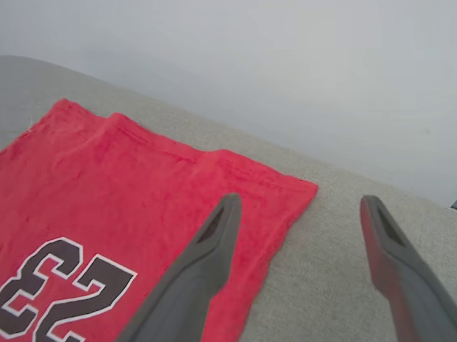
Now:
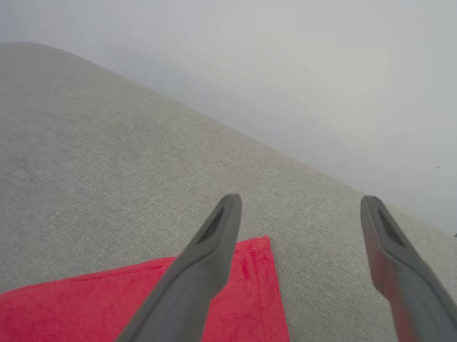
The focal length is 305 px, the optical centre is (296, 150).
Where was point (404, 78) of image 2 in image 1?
[382, 41]
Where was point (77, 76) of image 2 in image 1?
[42, 87]
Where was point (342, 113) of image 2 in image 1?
[324, 86]
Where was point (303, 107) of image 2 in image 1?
[283, 85]
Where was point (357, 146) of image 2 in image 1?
[345, 119]
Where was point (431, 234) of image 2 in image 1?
[418, 209]
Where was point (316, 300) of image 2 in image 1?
[291, 296]
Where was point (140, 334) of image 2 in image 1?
on the gripper
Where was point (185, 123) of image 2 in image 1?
[152, 122]
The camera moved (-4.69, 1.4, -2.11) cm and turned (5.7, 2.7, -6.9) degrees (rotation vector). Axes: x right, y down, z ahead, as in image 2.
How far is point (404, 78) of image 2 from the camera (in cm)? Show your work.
Same point in image 1: (382, 41)
Lens distortion: small
With the camera's turn undone = (382, 41) rotated by (-5.7, -2.7, 6.9) degrees = (375, 85)
Shift in x = 375 − 404 = -29 px
Pixels from centre = 375 − 296 = 79 px
Depth = (focal length × move right − pixels from centre × move ahead) ÷ shift = (305 × (-4.69) − 79 × (-2.11)) ÷ (-29) = (-1430.45 − (-166.69)) ÷ (-29) = -1263.76 ÷ (-29) = 43.6 cm
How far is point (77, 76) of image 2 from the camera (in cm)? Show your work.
Same point in image 1: (42, 87)
Lens distortion: too large to triangulate
Depth ≈ 40.2 cm
